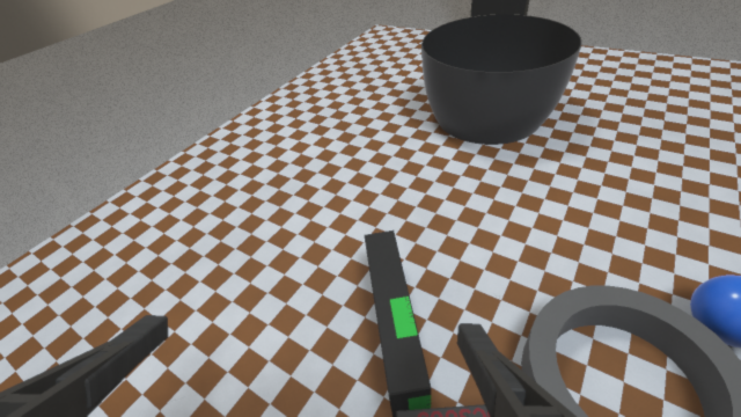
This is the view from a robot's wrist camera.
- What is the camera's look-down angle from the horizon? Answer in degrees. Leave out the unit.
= 44
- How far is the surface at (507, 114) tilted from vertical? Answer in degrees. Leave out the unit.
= 10
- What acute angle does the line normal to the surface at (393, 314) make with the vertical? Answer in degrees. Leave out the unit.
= 0
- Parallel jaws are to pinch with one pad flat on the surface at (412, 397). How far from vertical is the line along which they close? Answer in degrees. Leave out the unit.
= 90
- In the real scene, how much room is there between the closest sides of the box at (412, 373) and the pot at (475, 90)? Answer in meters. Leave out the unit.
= 0.155
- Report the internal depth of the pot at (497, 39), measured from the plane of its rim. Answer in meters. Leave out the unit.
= 0.080
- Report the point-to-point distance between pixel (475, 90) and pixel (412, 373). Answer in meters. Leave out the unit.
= 0.244
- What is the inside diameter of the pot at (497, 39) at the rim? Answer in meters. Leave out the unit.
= 0.145
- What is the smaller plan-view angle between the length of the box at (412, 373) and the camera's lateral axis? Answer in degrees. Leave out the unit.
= 83
